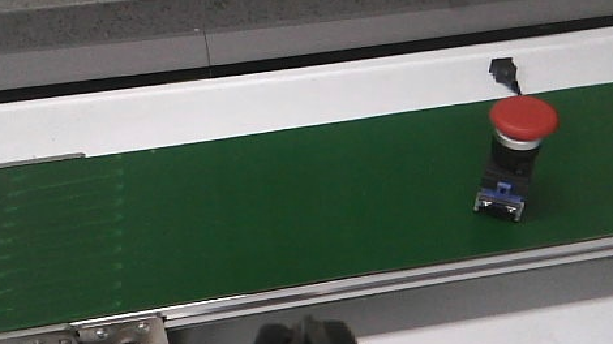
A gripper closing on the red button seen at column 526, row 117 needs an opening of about 0.038 metres.
